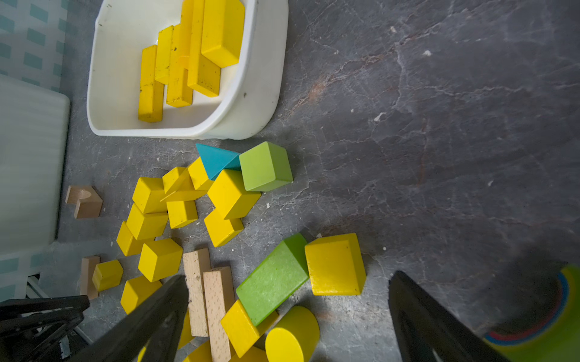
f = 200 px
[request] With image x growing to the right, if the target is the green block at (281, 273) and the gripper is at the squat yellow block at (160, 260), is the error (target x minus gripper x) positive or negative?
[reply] positive
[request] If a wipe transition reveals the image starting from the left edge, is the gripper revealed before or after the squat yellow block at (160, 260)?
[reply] after
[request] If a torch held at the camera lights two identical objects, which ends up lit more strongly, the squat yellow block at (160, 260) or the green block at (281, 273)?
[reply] the green block
